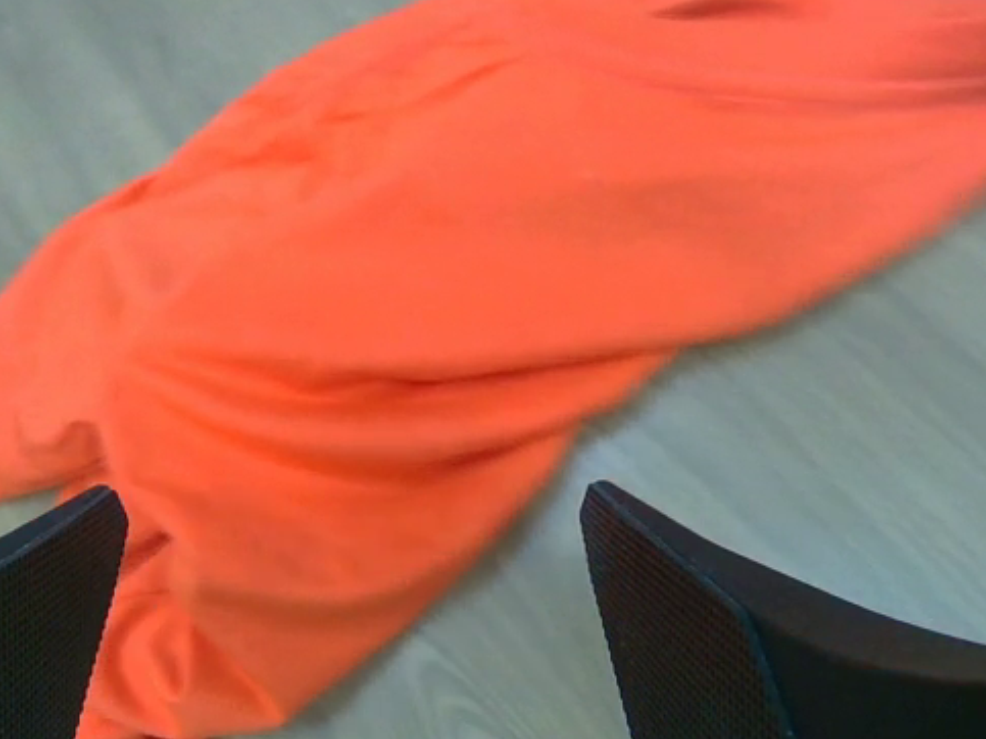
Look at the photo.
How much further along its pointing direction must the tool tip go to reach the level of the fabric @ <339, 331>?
Approximately 137 millimeters.

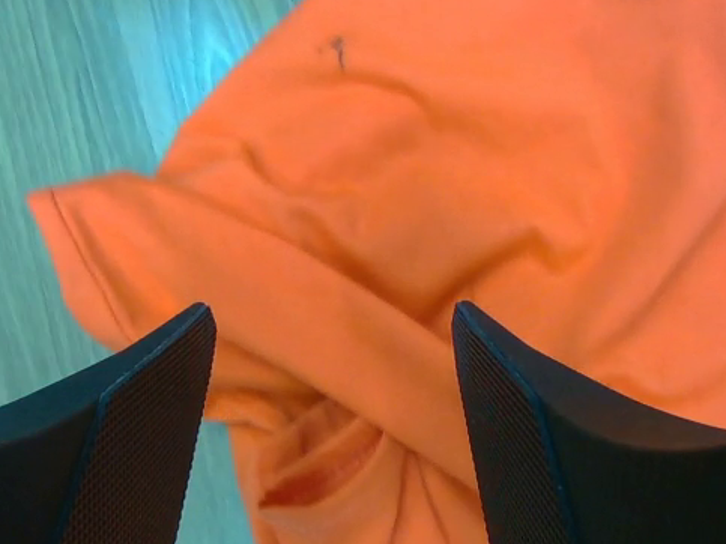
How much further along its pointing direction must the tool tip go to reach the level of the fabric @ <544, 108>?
Approximately 129 millimeters.

